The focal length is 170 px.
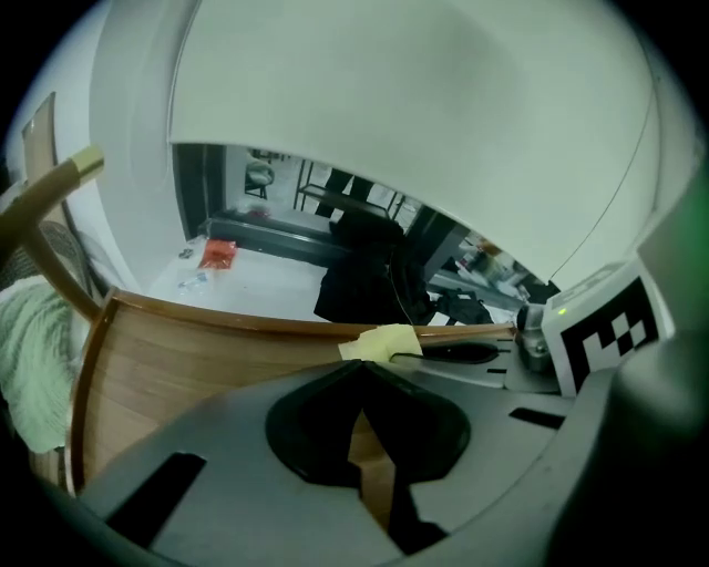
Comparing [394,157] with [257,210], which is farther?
[257,210]

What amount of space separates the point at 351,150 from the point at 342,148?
1.9 centimetres

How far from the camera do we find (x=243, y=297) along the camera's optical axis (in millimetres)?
428

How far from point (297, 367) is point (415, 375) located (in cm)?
9.4

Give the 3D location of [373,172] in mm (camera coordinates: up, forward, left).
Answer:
(243, 334, -39)

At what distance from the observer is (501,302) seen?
1.013 metres

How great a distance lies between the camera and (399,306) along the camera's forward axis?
21.21 inches

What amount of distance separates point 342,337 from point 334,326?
14 millimetres

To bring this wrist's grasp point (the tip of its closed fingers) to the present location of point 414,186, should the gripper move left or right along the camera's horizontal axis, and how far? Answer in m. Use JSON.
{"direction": "right", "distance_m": 0.132}

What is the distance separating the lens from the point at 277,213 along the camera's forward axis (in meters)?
0.782

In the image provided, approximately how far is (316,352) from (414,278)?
48.1 centimetres

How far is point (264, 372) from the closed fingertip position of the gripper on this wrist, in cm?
8.3

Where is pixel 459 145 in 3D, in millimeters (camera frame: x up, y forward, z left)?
(311, 284, -236)

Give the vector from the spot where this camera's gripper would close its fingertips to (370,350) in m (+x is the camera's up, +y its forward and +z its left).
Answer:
(-0.013, 0.041, -0.005)

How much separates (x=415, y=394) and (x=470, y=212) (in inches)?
20.06

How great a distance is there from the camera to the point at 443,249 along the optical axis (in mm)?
546

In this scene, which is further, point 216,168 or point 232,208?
point 232,208

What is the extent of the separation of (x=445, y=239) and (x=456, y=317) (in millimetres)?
380

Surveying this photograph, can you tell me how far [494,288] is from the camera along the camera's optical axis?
1088 mm

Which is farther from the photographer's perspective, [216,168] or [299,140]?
[216,168]

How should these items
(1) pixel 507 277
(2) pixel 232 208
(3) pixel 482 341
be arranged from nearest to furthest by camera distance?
(3) pixel 482 341
(2) pixel 232 208
(1) pixel 507 277

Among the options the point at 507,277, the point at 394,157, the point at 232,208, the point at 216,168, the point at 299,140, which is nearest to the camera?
the point at 299,140

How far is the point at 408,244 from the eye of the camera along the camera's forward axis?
731 millimetres

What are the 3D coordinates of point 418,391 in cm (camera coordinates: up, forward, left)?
(-4.9, 6.3, -2.7)

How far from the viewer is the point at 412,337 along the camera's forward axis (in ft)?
0.495

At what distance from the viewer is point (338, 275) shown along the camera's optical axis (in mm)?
526

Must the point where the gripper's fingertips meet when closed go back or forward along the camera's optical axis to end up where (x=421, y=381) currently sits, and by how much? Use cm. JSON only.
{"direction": "back", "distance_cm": 3.8}
